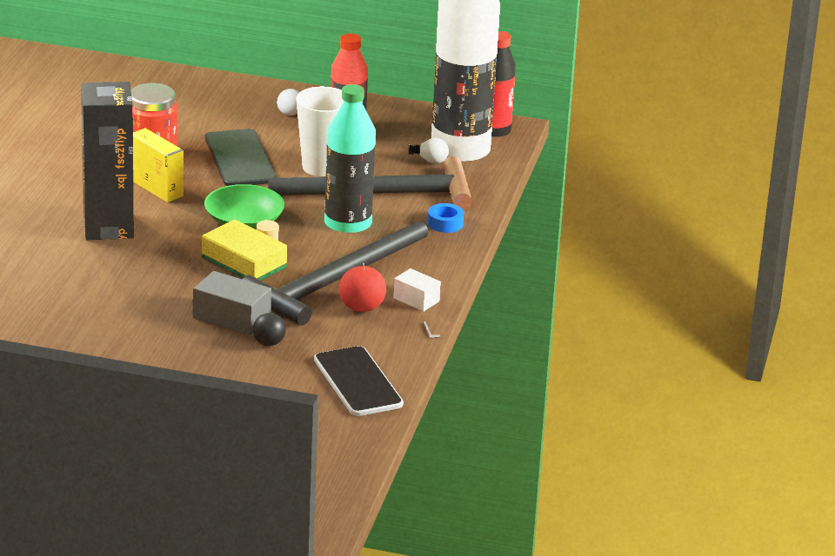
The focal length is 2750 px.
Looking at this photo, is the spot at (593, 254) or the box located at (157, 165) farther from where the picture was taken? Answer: spot at (593, 254)
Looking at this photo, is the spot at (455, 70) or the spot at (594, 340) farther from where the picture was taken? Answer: spot at (594, 340)
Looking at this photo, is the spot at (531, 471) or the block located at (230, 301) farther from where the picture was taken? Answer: spot at (531, 471)
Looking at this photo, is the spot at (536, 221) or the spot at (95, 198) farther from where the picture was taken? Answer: spot at (536, 221)
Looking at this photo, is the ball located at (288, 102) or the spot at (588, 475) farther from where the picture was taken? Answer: spot at (588, 475)
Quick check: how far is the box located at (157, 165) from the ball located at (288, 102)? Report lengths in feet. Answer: 1.0
